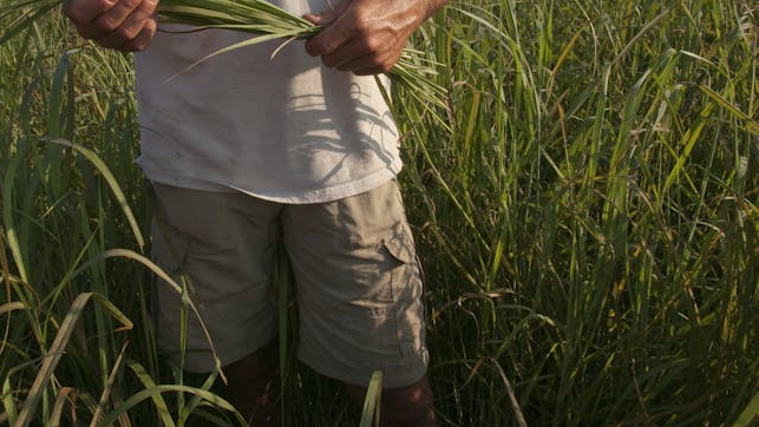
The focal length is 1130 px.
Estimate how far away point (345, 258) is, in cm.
174.5
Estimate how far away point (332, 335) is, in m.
1.785
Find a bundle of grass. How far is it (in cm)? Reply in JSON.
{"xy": [211, 15], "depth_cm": 159.3}
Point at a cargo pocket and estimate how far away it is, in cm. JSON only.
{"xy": [406, 290], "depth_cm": 177.4}
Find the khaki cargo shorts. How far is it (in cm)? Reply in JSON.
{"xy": [326, 277], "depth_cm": 176.6}
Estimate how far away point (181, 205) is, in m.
1.726
